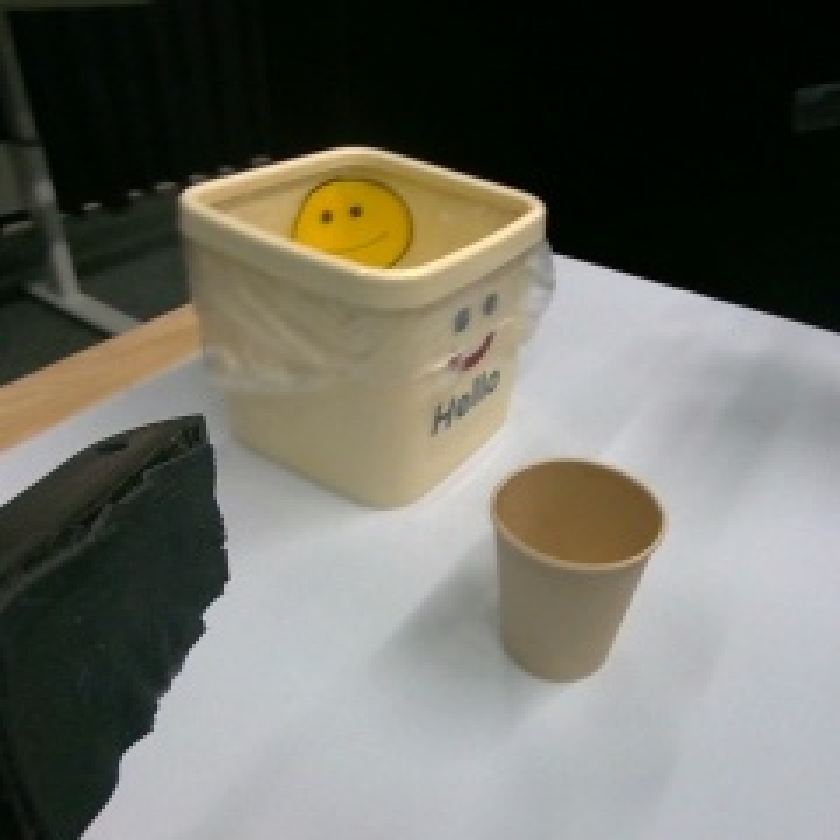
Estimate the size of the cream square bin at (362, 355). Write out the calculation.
True span: about 20.1 cm
Edges: (185, 262), (517, 372)
Span in pixels = sqrt((517 - 185)^2 + (372 - 262)^2) = 350 px
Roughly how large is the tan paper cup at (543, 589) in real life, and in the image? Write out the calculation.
True span: about 9.6 cm
Edges: (513, 656), (600, 465)
Span in pixels = sqrt((600 - 513)^2 + (656 - 465)^2) = 210 px
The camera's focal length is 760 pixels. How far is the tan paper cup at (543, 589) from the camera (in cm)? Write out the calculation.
Depth = focal length * true span / span in pixels = 760 * 9.6 / 210 = 34.7 cm
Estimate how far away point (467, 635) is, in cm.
36.6
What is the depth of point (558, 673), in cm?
34.5
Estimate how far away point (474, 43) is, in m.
1.160
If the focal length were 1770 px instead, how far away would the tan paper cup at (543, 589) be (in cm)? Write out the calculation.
Depth = focal length * true span / span in pixels = 1770 * 9.6 / 210 = 80.9 cm
